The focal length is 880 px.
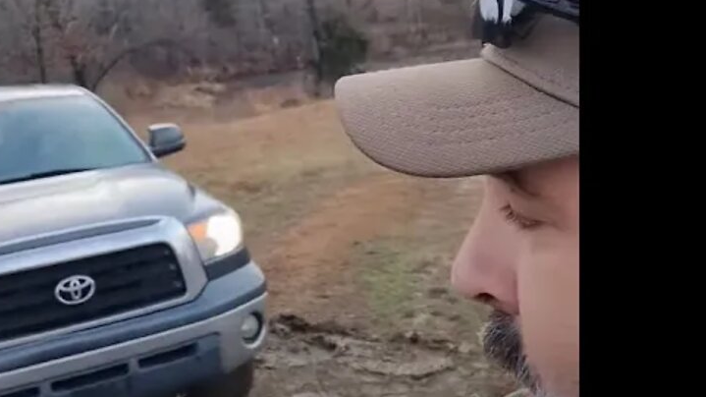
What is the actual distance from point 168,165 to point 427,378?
1.00 meters

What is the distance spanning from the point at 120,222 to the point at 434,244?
0.98 metres

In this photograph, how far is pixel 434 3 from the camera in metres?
1.01

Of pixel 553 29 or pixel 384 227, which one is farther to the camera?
pixel 384 227

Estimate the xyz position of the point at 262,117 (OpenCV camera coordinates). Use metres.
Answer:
(-0.20, -0.18, 1.97)

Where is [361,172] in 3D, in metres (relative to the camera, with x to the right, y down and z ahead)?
(0.02, -0.07, 2.35)

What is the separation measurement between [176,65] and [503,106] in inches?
67.5

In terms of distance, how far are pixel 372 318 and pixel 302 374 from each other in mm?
419

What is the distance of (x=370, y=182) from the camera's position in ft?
8.52

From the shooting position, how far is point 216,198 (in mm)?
2268

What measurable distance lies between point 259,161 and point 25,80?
72 centimetres

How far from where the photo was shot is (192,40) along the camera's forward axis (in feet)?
6.84

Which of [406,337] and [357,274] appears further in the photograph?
[357,274]

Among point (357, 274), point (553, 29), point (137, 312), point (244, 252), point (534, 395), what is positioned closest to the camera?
point (553, 29)

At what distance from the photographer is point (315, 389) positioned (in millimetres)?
2338

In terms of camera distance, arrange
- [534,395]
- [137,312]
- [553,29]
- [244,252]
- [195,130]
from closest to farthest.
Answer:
[553,29] < [534,395] < [137,312] < [244,252] < [195,130]

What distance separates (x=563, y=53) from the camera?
1.70 ft

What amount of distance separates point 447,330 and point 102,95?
124 cm

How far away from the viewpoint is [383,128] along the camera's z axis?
59 centimetres

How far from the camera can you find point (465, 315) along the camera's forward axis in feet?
7.99

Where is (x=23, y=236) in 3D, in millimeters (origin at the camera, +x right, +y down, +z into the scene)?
(-656, 74, 1708)

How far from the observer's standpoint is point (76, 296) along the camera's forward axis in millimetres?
1683
